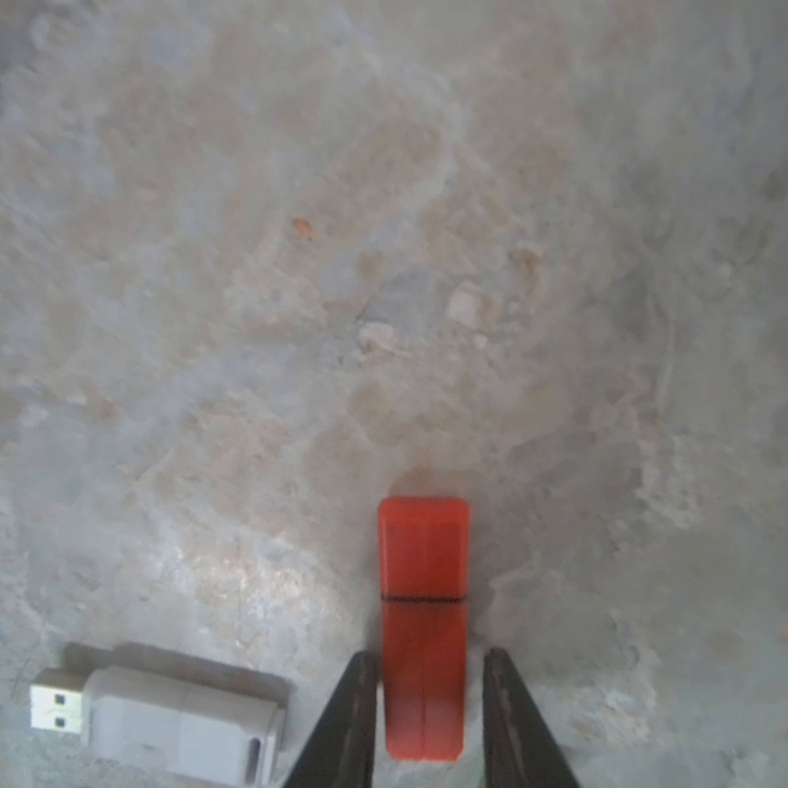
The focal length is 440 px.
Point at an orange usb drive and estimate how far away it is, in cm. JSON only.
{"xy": [423, 526], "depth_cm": 8.1}
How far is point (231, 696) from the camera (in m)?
0.100
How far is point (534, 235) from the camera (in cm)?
7.8
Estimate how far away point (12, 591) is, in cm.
9.8
